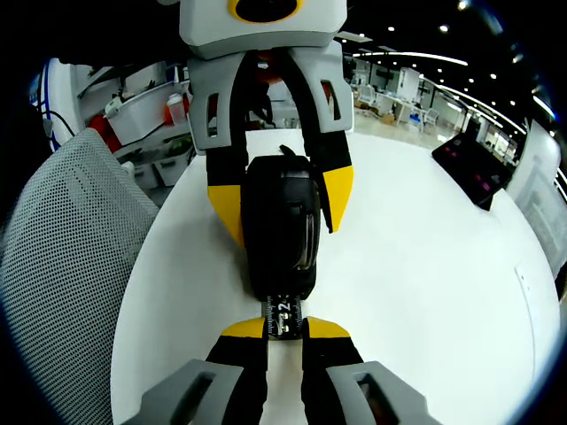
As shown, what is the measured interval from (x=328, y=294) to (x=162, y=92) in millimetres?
1246

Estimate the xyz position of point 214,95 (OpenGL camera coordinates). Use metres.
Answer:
(-0.043, 0.079, -0.088)

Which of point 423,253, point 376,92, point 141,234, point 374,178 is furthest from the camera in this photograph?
point 376,92

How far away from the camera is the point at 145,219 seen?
0.204 meters

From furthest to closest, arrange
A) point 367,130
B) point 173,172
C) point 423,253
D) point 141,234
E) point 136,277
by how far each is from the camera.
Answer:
point 367,130
point 173,172
point 141,234
point 423,253
point 136,277

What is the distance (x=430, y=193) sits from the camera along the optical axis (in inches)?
9.75

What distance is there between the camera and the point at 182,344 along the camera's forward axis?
0.107 m

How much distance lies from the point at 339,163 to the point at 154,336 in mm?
194

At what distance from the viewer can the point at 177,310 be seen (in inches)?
4.99

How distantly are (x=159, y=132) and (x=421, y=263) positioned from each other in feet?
4.139

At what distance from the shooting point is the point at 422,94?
311.9cm

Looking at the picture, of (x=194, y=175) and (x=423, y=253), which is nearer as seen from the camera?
(x=423, y=253)

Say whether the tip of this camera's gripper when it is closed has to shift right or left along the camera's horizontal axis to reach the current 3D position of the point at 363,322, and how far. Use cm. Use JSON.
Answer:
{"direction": "right", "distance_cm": 5.7}

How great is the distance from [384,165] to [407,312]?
26.4 centimetres

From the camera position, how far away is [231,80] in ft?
0.274

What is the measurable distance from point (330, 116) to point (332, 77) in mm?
27

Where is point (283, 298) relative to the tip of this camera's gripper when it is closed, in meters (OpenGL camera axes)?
(-0.005, 0.010, 0.000)

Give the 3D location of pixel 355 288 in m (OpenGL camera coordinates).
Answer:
(0.059, -0.054, -0.145)

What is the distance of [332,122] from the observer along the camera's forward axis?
9.9 cm

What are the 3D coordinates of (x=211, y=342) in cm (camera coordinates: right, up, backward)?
(-5.6, -8.8, -11.3)

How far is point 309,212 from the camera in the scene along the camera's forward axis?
0.326 ft

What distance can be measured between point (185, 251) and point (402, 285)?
0.699 ft

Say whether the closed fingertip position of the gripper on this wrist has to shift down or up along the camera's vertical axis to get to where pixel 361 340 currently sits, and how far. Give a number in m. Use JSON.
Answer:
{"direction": "down", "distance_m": 0.025}

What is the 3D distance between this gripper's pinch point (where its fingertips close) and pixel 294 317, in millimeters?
11

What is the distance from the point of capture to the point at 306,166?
0.108m

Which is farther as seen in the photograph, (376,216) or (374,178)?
(374,178)

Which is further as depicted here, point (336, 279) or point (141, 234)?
point (141, 234)
